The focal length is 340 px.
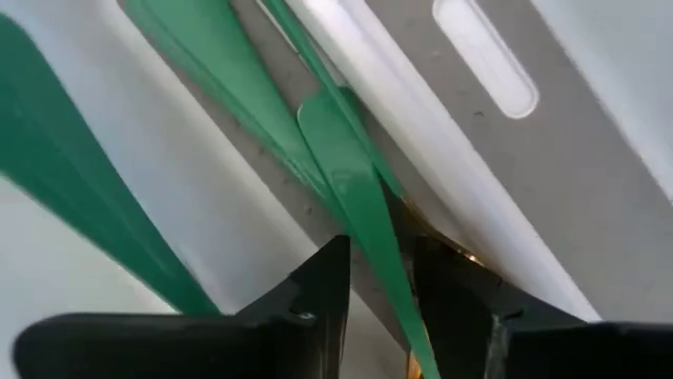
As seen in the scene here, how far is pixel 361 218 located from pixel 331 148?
0.022m

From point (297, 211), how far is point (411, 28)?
0.205 ft

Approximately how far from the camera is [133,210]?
0.112 meters

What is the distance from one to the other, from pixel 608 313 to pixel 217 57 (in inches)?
5.48

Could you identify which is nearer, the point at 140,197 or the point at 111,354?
the point at 111,354

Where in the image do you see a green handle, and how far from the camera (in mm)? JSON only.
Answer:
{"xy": [362, 211], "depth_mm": 98}

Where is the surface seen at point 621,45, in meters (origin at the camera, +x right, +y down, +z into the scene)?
(0.072, -0.037, 0.086)

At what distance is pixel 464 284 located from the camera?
0.070 metres

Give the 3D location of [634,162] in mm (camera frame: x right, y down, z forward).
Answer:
(83, -8, 94)

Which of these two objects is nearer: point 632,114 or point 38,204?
point 632,114

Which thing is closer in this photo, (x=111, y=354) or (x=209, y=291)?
(x=111, y=354)

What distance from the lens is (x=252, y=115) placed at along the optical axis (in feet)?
0.322

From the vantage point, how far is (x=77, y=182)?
0.359 feet

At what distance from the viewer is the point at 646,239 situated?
0.321 ft

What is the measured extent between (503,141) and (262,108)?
70 mm

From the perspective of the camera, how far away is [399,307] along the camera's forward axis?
0.102 meters

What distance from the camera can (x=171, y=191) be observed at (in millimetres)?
110

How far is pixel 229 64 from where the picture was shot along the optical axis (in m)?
0.096
